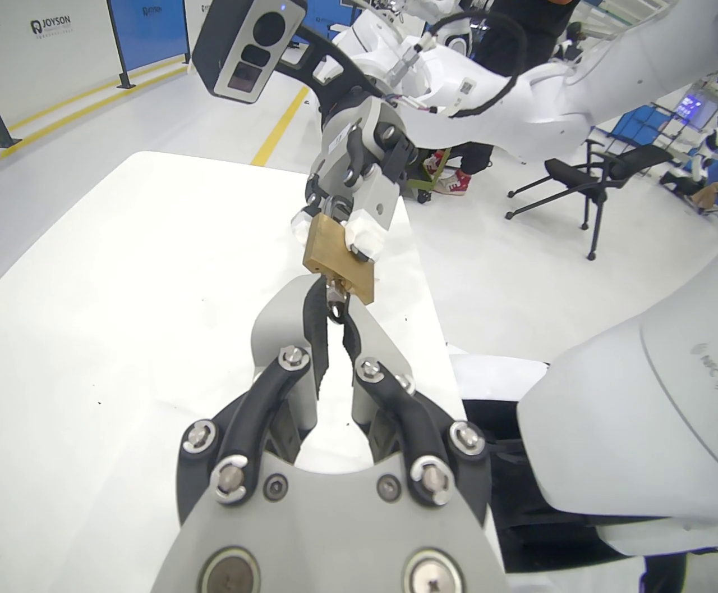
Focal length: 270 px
Input: How far does the spot at pixel 209,277 lie from the point of view of this shot?
Output: 36.7 cm, roughly.
Input: Depth reading at the spot at pixel 617,465?
Output: The camera is 22.9 cm from the spot at pixel 617,465.
Input: Depth to the key at 334,294, please.
Output: 13.3 cm from the camera.
Input: Need depth of the spot at pixel 274,382 from the camera.
Output: It's roughly 8.1 cm from the lens.
